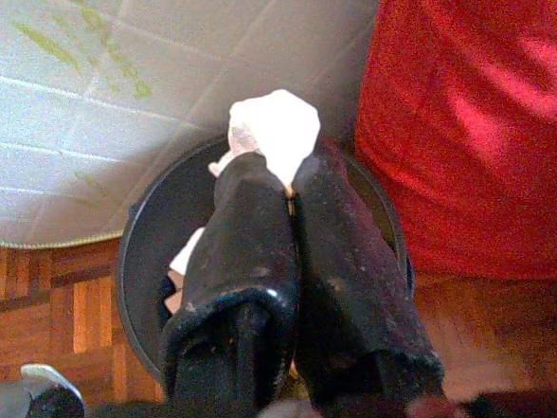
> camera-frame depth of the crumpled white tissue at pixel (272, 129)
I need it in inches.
3.4 inches
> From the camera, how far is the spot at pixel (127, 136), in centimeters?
43.5 centimeters
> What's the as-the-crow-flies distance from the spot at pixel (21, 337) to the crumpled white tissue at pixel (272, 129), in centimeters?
78.7 centimeters
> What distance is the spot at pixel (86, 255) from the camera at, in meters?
0.694 meters
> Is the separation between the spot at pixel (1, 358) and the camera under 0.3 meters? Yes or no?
no
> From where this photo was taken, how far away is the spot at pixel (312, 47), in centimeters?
36.6 centimeters
